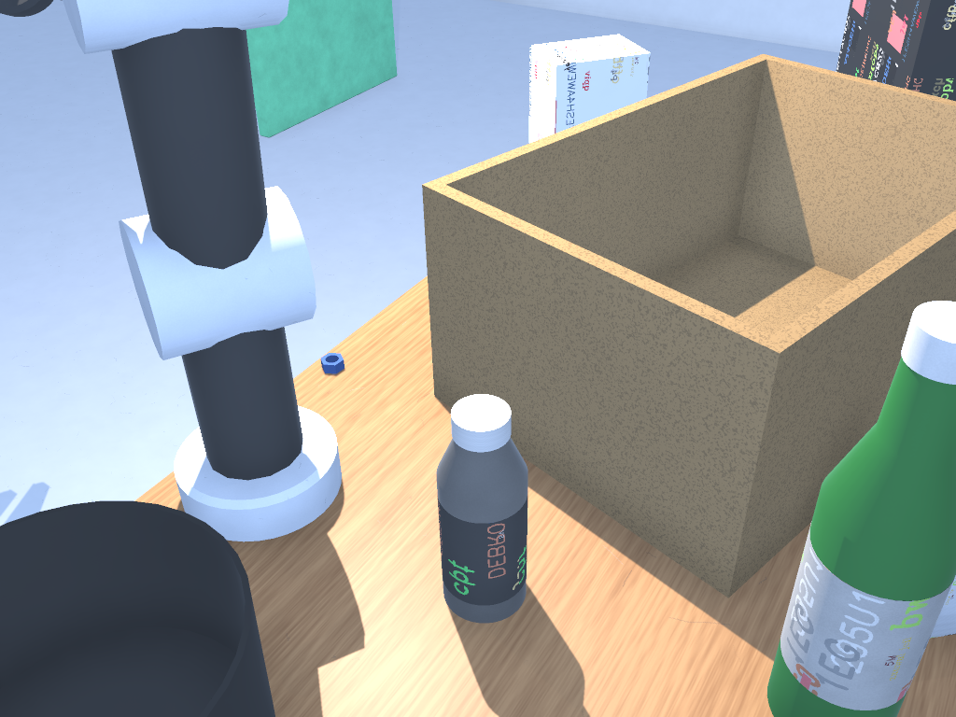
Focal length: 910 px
1. Estimate the camera's range to pixel <656, 594>. (Unit: millimeters)
524
2. Give me the direct distance from pixel <656, 594> to the bottle near <878, 545>. (Unit: millimeters)
181
3. What's the front-to-back distance from the nut near <332, 363> to pixel <533, 77>, relative to the camera in millimeters?
147
4. What's nearer the camera in this picture, pixel <507, 310> or the bottle near <878, 545>?
bottle near <878, 545>
5. Depth to pixel <103, 336>, please. (Unit: millimeters)
2001
